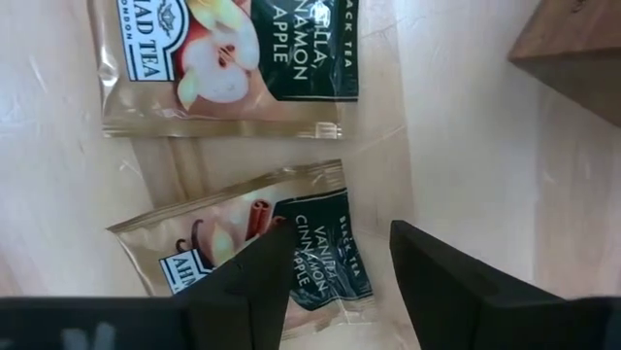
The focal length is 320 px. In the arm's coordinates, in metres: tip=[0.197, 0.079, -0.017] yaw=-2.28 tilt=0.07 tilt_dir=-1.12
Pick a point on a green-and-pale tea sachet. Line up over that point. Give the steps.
Green-and-pale tea sachet: pixel (324, 255)
Where the gripper would land: (342, 230)
Offset right in the image: about -0.006 m
Offset up in the image: about -0.007 m
Image right, in the arm's axes = (cos(yaw), sin(yaw)) = (cos(-2.28), sin(-2.28)) = (-0.651, -0.759)
Image up, in the arm's axes = (-sin(yaw), cos(yaw)) = (0.759, -0.651)
Move = offset right * image right + offset up * image up = -0.006 * (-0.651, -0.759) + (-0.007) * (0.759, -0.651) = (-0.001, 0.009) m
New position = tip + move = (0.197, 0.079) + (-0.001, 0.009) = (0.196, 0.088) m
Length of the move = sqrt((-0.001)^2 + 0.009^2) = 0.009 m
Lined up before the move (within 0.02 m)? 0.009 < 0.02, so yes
